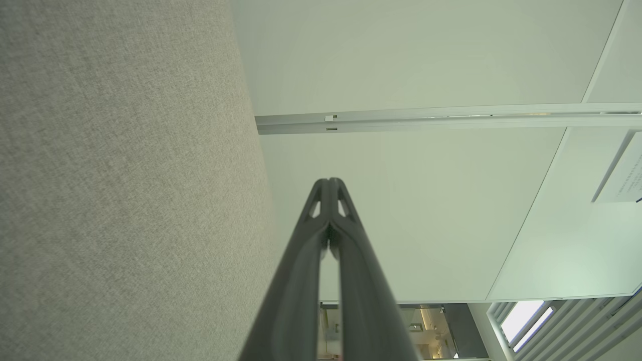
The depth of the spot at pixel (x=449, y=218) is 92 centimetres.
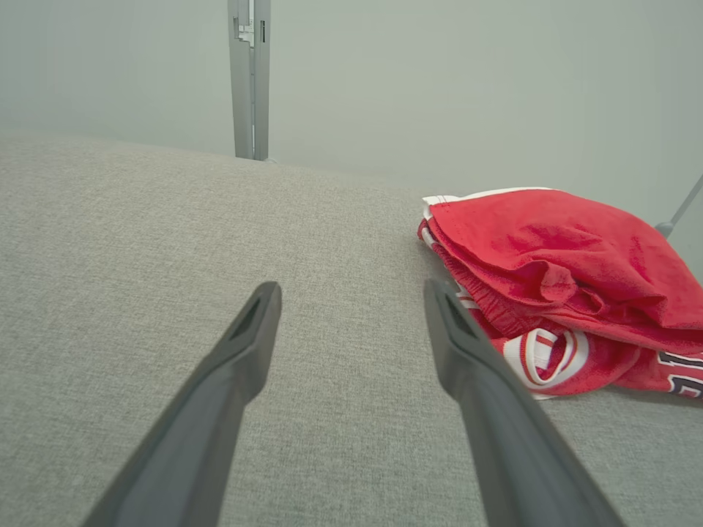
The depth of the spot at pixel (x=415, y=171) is 81 centimetres.
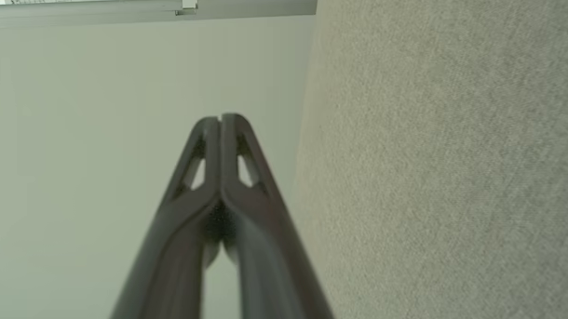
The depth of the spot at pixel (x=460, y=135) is 22 centimetres.
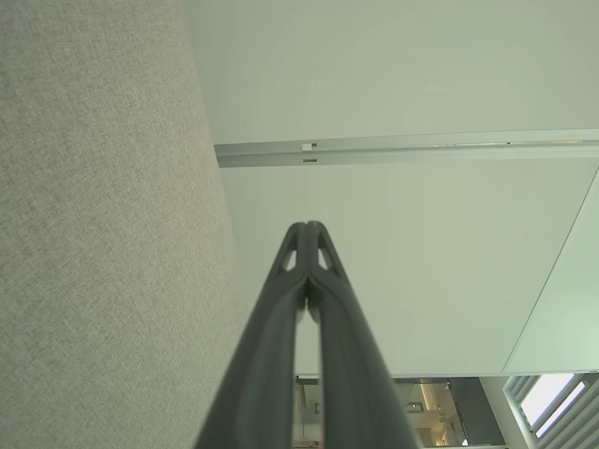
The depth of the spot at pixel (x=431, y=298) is 98 centimetres.
